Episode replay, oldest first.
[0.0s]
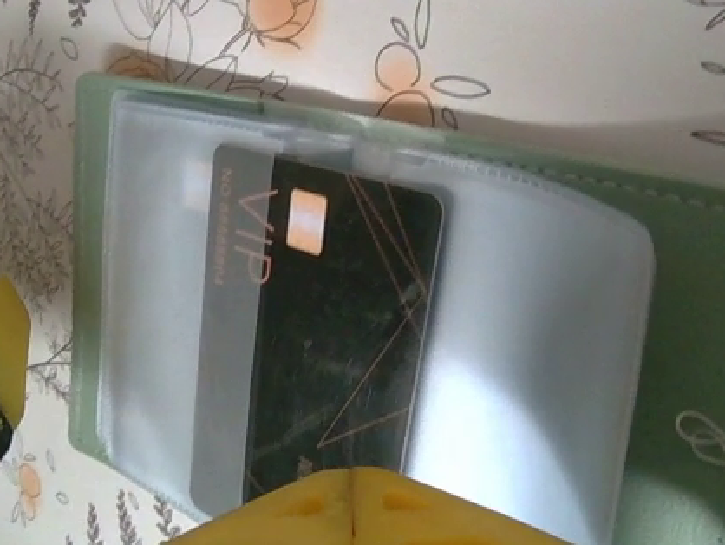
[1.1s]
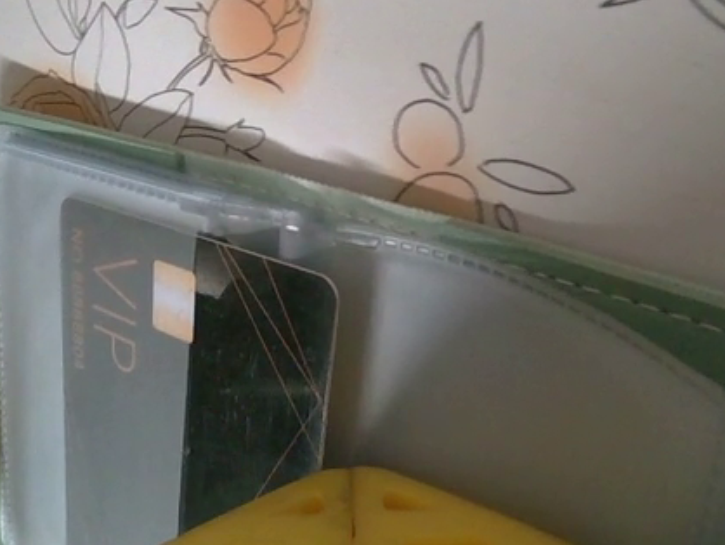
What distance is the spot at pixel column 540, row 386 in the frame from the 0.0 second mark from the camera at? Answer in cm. approx. 11.0 cm
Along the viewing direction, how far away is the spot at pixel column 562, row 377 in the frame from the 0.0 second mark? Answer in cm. approx. 10.8 cm
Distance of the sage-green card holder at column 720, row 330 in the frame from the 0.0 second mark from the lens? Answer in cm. approx. 9.8 cm
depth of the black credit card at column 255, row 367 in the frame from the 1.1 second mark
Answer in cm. approx. 9.8 cm
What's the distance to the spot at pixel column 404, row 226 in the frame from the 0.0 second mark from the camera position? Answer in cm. approx. 11.7 cm
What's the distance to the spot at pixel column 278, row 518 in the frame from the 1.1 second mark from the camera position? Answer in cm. approx. 7.6 cm
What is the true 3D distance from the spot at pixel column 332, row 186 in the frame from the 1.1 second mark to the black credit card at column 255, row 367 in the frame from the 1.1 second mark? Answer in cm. approx. 2.8 cm
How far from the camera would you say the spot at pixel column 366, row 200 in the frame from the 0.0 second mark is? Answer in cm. approx. 11.9 cm
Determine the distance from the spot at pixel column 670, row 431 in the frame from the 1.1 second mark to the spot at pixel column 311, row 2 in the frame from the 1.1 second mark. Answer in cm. approx. 6.9 cm
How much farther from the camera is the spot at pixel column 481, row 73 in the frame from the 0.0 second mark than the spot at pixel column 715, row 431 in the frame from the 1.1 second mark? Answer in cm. 4.1 cm
